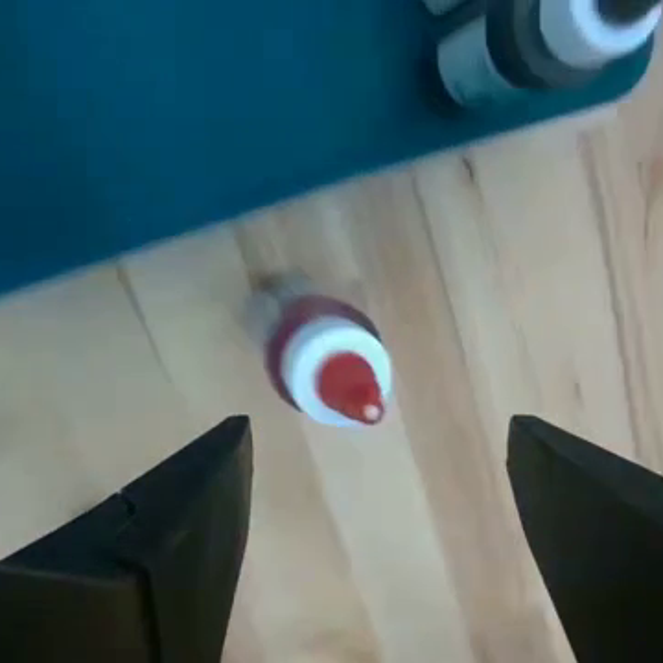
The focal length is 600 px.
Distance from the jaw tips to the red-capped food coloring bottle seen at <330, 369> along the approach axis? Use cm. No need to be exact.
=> 4
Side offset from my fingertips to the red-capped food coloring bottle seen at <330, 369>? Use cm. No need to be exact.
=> 1 left
